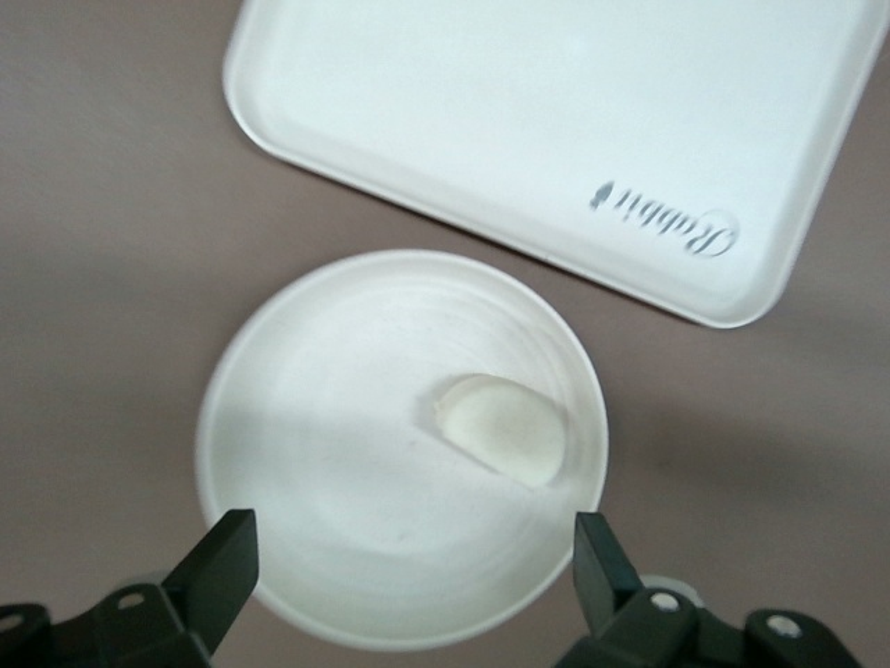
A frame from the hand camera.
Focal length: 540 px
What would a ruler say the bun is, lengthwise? Maybe 7.2 cm.
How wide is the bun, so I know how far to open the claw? Just about 4.6 cm.
